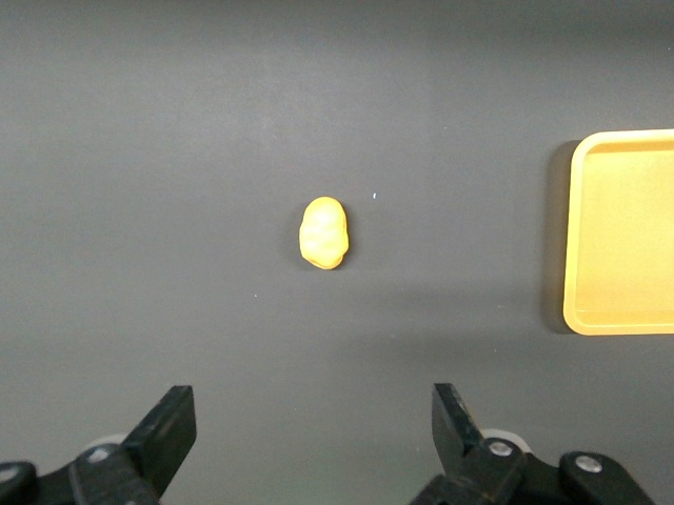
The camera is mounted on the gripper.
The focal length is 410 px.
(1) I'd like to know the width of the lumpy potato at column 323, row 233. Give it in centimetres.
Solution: 6.5 centimetres
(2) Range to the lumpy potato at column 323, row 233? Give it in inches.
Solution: 20.1 inches
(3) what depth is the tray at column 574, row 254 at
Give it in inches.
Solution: 20.5 inches
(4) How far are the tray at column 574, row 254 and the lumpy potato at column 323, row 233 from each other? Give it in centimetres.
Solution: 32.3 centimetres
